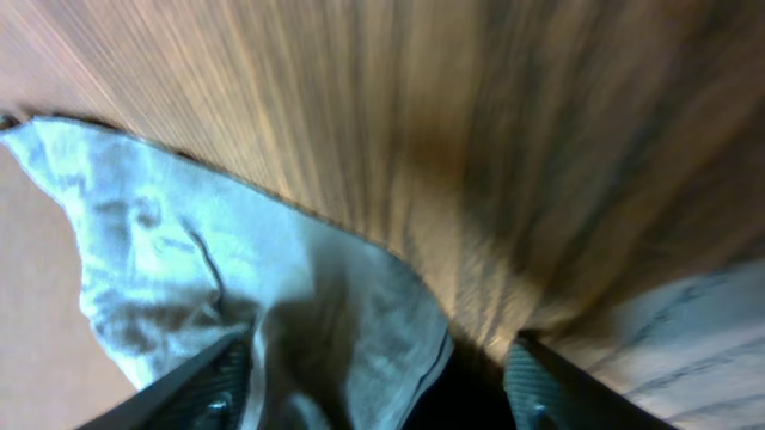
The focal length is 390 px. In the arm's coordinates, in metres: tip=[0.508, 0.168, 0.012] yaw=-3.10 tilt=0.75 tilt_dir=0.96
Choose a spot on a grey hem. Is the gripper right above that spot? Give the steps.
Grey hem: pixel (347, 323)
Where the gripper would land: (410, 297)
Gap right in the image ~ -0.013 m
Gap up in the image ~ -0.011 m
Image right, in the arm's axes = (cos(yaw), sin(yaw)) = (cos(-3.10), sin(-3.10)) = (-0.999, -0.042)
Image up, in the arm's axes = (-sin(yaw), cos(yaw)) = (0.042, -0.999)
Move = gap right * image right + gap up * image up = -0.013 * (-0.999, -0.042) + (-0.011) * (0.042, -0.999) = (0.013, 0.012) m
Goal = tip + move = (0.508, 0.168) + (0.013, 0.012) = (0.521, 0.180) m
Distance to move = sqrt(0.013**2 + 0.012**2) = 0.018 m
Lined up (within 0.02 m)? 0.018 < 0.02, so yes
